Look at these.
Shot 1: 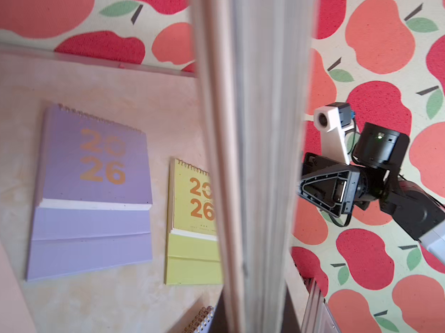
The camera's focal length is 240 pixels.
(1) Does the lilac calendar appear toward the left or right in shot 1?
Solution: Left.
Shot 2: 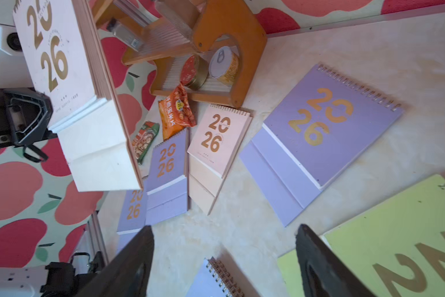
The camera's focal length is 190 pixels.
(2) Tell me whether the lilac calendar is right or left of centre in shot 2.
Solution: Right.
